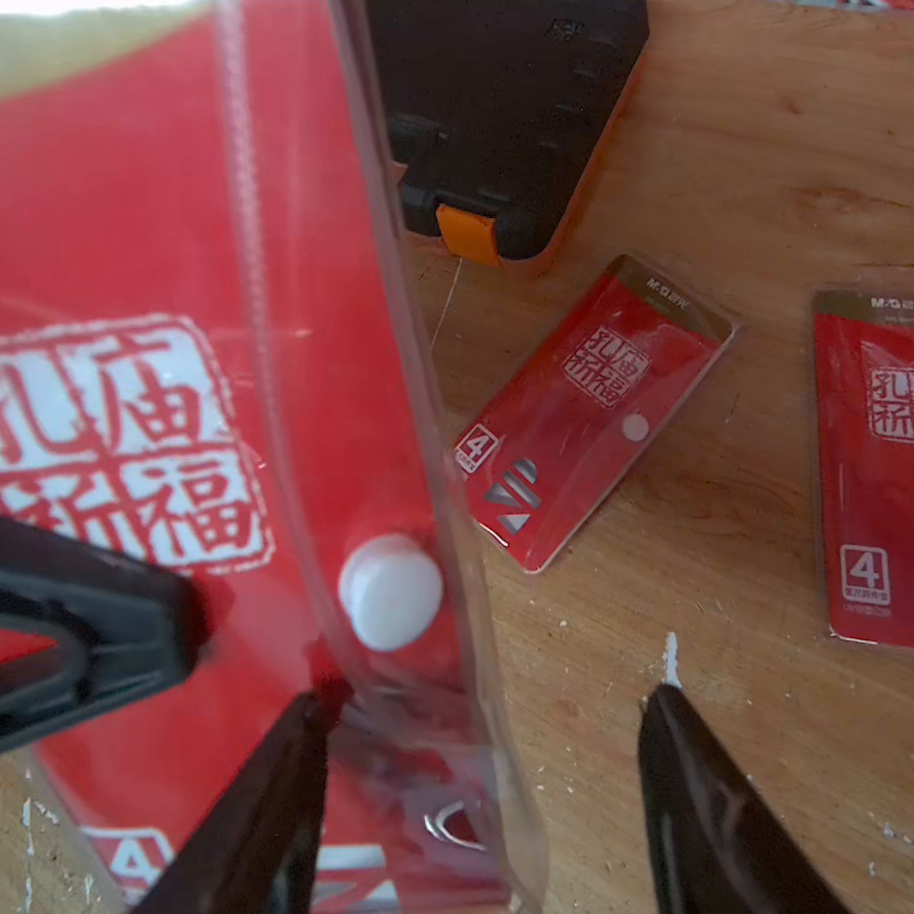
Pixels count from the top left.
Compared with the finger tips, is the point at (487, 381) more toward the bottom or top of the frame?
top

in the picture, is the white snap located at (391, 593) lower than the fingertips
no

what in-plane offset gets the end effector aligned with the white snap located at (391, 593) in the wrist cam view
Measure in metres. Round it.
left 0.01, then up 0.02

